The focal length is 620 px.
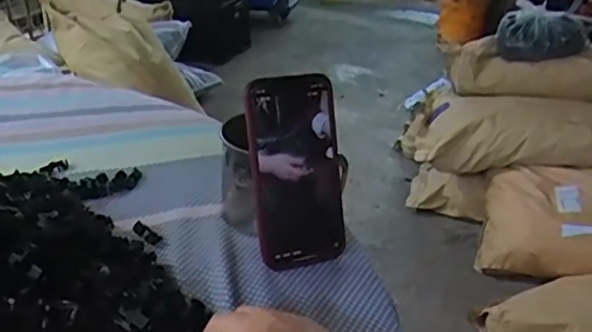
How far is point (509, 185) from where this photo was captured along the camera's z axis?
6.179 feet

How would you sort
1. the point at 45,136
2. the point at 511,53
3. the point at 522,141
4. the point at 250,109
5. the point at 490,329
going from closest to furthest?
the point at 250,109 → the point at 45,136 → the point at 490,329 → the point at 522,141 → the point at 511,53

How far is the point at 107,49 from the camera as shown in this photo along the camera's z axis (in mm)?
2293

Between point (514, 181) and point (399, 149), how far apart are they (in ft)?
2.498

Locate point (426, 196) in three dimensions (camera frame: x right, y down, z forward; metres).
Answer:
(0.463, 0.109, 2.218)

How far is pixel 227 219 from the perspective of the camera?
1.959ft

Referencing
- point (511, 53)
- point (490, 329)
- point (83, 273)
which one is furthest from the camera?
point (511, 53)

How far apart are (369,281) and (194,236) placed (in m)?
0.163

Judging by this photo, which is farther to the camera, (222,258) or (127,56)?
(127,56)

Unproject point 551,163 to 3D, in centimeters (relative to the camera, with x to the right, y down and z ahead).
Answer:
(81.2, -0.9, 198.3)

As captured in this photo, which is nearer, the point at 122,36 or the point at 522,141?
the point at 522,141

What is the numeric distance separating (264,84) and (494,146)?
1.572 meters

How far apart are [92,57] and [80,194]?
185.5cm

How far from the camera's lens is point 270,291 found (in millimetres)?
508

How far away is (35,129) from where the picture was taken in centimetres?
74.5

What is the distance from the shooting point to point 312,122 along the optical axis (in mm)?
533

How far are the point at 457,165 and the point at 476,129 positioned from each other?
18.2cm

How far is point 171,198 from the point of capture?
2.048 ft

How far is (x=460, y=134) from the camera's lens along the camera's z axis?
1.919 metres

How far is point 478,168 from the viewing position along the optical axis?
2058mm

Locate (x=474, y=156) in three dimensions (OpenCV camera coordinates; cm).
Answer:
(57.3, -2.9, 200.5)

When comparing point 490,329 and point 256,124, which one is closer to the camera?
point 256,124

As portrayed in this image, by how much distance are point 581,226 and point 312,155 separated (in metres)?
1.527
